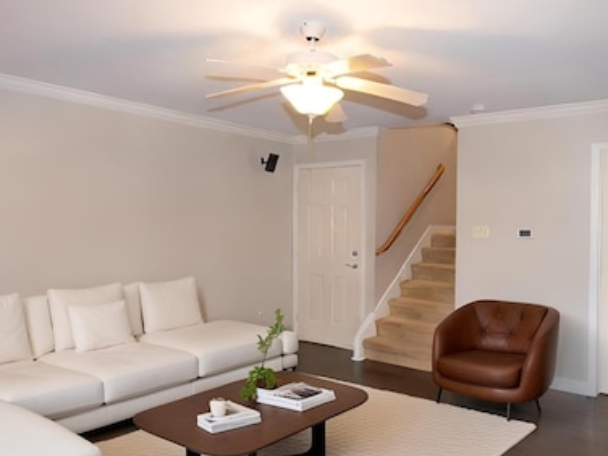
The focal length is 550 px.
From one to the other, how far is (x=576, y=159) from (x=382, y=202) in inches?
82.2

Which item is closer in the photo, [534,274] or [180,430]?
[180,430]

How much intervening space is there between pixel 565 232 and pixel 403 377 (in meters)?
1.94

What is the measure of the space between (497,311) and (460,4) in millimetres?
2878

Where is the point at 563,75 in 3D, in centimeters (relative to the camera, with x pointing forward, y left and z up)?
(359, -174, 102)

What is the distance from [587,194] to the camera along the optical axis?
4437 millimetres

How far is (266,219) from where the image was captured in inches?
244

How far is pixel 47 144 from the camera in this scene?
4.42 meters

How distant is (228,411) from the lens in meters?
3.05

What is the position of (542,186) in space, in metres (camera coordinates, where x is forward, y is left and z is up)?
(4.68, -2.09, 0.36)

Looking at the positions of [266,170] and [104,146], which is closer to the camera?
[104,146]

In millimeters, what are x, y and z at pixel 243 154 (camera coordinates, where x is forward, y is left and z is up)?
(5910, 628, 774)

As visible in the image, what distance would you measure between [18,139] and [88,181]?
0.60 meters

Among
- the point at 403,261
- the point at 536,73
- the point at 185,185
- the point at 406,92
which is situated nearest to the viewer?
the point at 406,92

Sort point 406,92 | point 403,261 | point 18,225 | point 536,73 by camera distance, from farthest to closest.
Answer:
point 403,261 > point 18,225 > point 536,73 > point 406,92

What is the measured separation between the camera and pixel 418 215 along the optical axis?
6.53m

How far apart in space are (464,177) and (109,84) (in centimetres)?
318

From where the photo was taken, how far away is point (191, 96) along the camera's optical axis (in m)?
4.57

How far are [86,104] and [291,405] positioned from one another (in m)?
3.02

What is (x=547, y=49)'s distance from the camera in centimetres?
307

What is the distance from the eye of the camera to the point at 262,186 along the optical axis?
242 inches

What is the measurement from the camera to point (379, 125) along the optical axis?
18.7 ft

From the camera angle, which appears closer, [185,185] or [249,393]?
[249,393]
